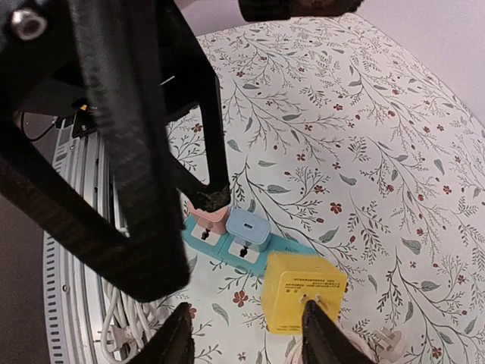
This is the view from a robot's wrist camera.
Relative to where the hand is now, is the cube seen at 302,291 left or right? Right.
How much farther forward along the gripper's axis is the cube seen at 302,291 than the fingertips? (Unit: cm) 7.4 cm.
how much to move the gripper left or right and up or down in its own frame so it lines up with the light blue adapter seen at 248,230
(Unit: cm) 0.4 cm right, then 6.0 cm down.
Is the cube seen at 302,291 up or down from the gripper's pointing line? Down.
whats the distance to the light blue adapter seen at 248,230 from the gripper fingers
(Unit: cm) 15.5 cm.
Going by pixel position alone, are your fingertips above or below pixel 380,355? Above.
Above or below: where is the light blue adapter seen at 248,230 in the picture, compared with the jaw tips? Above.
